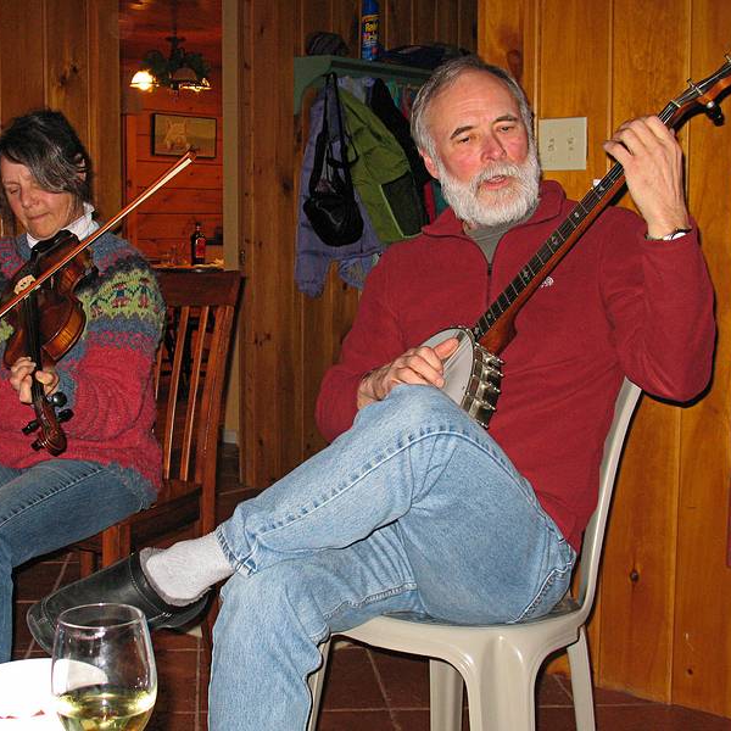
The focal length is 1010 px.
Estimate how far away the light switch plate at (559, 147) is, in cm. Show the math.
Edge pixels: (562, 117), (562, 171)
Real size ≈ 11.7 cm
Size in the image = 171 − 117 = 54 px
Distance = focal length × real size / size in the image = 1010 × 11.7 / 54 = 218.8 cm
